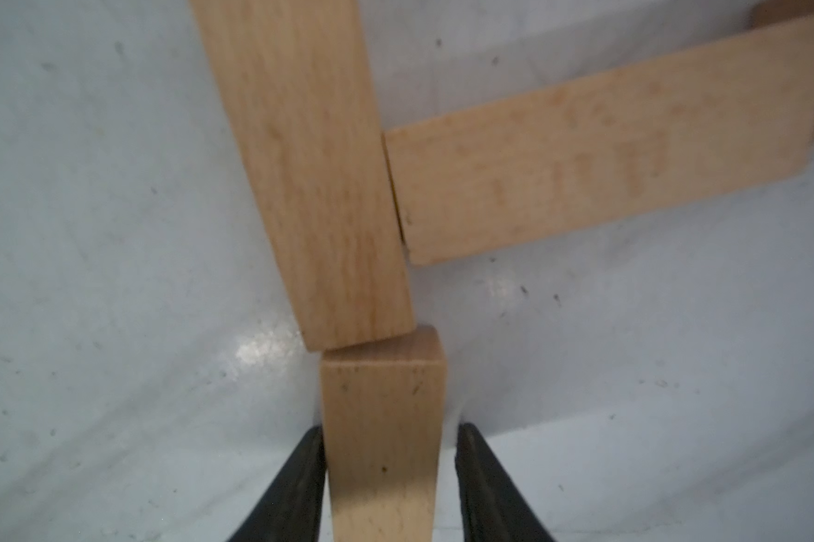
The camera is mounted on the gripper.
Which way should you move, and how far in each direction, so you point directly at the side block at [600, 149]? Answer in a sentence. Slide 3.7 cm to the right and 8.0 cm up.
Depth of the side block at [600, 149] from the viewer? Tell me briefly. About 5.5 cm.
